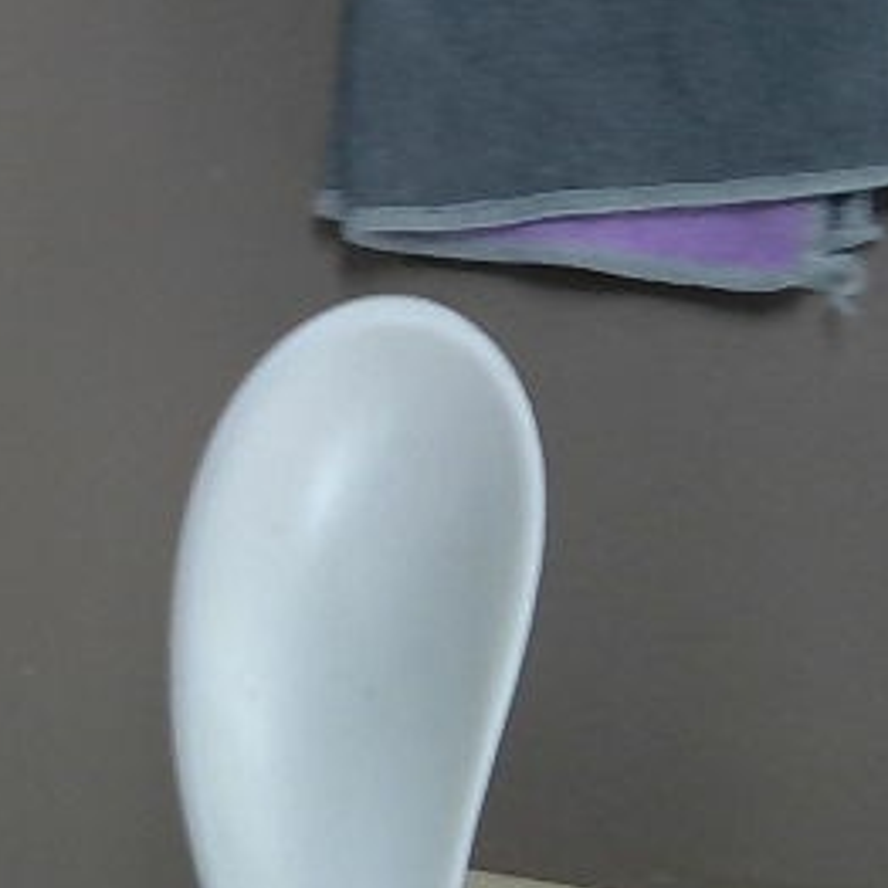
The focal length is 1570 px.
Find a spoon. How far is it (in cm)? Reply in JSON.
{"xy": [357, 574], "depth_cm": 15.8}
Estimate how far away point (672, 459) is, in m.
0.349
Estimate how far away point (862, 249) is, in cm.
34.6
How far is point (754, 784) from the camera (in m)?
0.334
